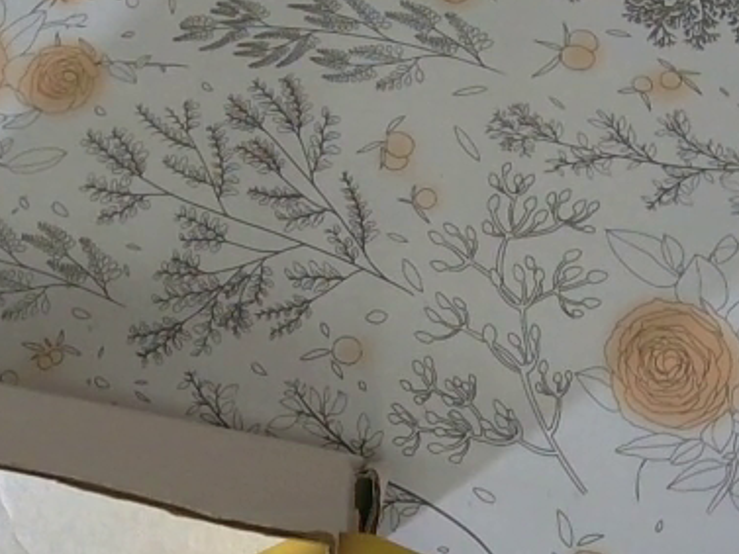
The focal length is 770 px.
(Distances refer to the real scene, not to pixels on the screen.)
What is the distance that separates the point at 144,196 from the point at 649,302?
16.4 centimetres

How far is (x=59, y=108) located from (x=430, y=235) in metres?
0.135

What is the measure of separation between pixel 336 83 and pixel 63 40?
99mm

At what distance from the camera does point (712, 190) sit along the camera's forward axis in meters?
0.246

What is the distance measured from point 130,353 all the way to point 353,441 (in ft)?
0.249

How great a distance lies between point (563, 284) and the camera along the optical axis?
240 mm

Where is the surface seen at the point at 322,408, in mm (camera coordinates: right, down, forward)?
(-15, 40, 233)

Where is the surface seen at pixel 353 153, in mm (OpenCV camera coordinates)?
(-5, -40, 252)

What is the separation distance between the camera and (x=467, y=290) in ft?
0.789

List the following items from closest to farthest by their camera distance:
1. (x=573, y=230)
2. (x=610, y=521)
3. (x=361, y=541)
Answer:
1. (x=361, y=541)
2. (x=610, y=521)
3. (x=573, y=230)

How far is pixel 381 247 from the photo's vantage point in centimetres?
24.4

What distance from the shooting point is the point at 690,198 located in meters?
0.246

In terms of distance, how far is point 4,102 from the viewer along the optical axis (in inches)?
10.24

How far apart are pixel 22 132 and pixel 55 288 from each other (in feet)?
0.191

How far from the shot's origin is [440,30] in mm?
262

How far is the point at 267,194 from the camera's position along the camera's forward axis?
0.819 feet

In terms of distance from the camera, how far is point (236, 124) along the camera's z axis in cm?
25.6

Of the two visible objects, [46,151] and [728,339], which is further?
[46,151]

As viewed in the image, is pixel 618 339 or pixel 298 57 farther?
pixel 298 57

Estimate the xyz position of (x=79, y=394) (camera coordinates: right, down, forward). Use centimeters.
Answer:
(-9.1, 3.7, 23.5)

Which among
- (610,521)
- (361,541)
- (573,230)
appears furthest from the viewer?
(573,230)

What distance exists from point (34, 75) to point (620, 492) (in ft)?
0.773

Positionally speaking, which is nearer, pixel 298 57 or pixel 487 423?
pixel 487 423
